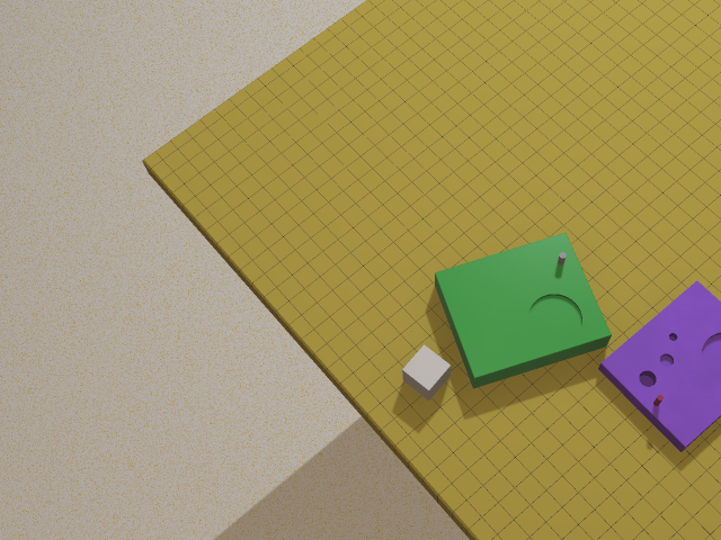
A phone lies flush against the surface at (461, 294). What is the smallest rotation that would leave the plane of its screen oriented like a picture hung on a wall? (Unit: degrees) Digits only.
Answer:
90
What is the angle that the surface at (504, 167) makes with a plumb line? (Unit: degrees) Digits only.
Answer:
90
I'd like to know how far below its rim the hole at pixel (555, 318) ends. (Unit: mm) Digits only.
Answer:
3
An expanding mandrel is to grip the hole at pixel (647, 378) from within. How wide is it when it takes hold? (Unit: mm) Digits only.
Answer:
15
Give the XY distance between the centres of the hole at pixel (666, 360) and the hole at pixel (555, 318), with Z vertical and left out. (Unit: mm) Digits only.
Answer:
101
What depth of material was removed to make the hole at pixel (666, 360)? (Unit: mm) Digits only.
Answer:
5
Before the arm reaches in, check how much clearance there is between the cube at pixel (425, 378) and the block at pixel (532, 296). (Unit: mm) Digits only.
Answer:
15
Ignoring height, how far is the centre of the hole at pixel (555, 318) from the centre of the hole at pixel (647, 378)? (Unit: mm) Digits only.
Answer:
92
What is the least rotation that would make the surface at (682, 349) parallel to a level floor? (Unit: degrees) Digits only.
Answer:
0
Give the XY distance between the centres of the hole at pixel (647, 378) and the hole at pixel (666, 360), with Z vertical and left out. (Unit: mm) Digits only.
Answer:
24
